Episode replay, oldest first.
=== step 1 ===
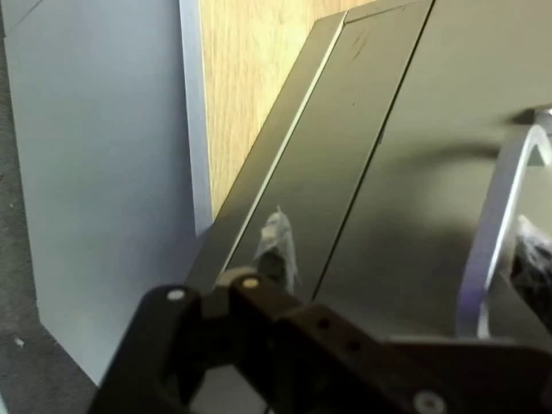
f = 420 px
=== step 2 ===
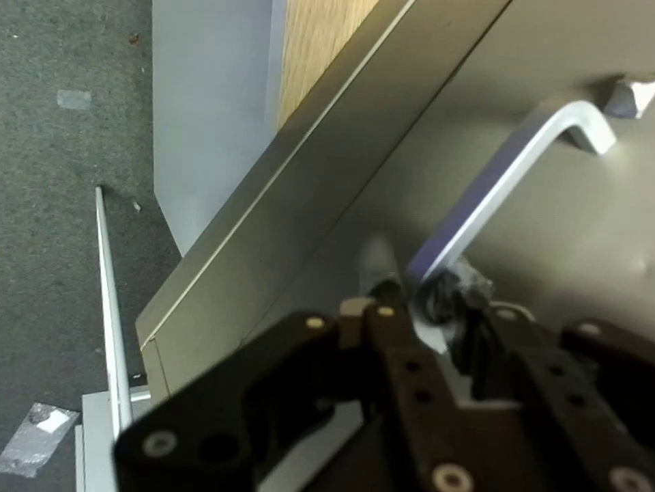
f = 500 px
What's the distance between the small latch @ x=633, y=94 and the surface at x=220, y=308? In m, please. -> 0.230
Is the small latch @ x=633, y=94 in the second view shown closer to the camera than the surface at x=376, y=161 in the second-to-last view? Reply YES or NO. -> YES
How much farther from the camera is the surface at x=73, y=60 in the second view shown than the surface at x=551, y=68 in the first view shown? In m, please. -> 0.906
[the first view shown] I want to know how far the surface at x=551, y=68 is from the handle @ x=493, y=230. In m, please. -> 0.109
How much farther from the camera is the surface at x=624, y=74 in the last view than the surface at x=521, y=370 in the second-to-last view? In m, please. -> 0.101
